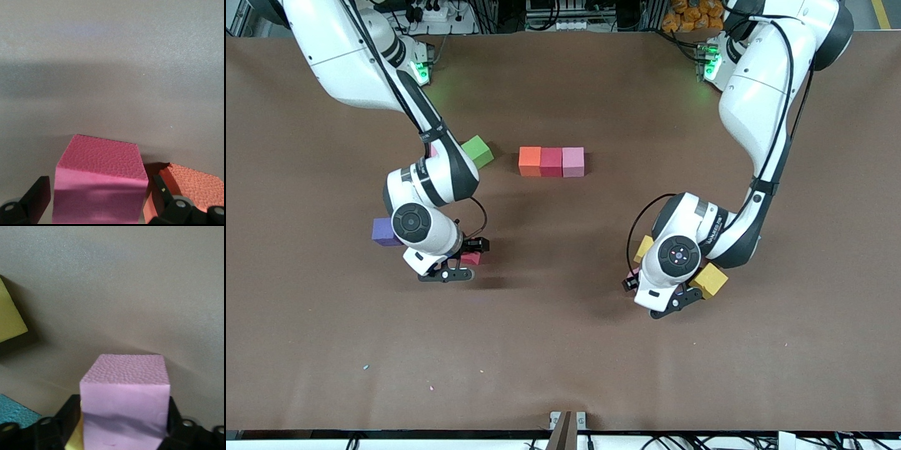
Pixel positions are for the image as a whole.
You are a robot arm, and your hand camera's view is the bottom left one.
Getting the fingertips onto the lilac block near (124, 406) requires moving 5 mm to the right, 23 mm up and 45 mm back.
